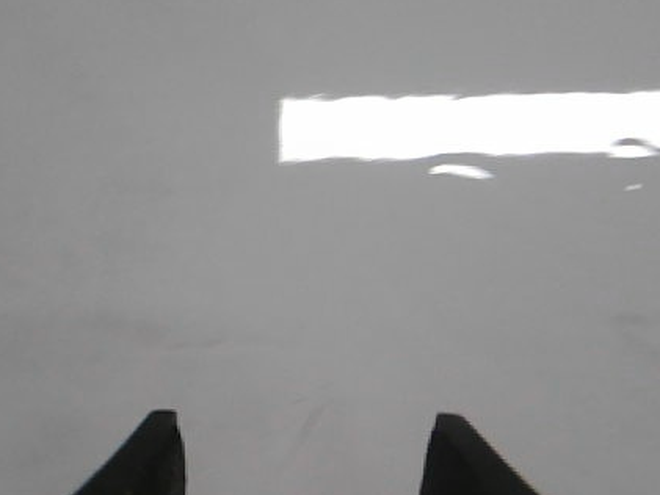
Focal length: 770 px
### Roughly how far is the surface at [308, 13] from the surface at [174, 96] in the actual scene? No need to be exact. Say it as you would aloud.
five centimetres

### Roughly how far is the surface at [97, 415] from the surface at [298, 451] in the actual scene? No need to be exact. Say it as you would aloud.
six centimetres

### Roughly how far is the surface at [19, 10] from the surface at [499, 174] in the actual scene? No need to be exact. Say it as you would aloud.
fifteen centimetres

### What's the distance from my viewpoint to the surface at [499, 174]? No need to be exact. Say it as you would aloud.
twenty-three centimetres

